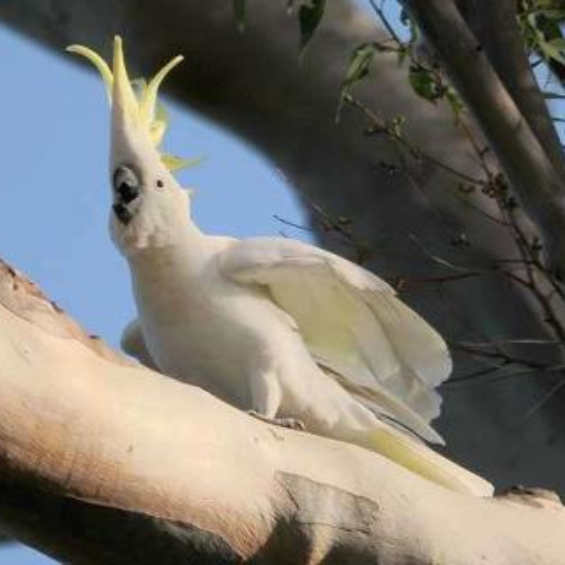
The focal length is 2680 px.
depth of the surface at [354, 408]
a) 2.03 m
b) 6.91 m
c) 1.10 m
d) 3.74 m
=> a) 2.03 m
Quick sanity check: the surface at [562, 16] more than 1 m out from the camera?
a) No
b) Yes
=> b) Yes
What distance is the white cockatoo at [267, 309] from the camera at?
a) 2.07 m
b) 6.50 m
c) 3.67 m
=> a) 2.07 m
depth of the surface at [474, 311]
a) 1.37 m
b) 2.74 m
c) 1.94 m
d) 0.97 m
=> b) 2.74 m
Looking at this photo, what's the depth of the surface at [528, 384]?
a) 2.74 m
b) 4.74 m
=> a) 2.74 m
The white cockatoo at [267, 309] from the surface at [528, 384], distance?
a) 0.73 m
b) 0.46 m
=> a) 0.73 m
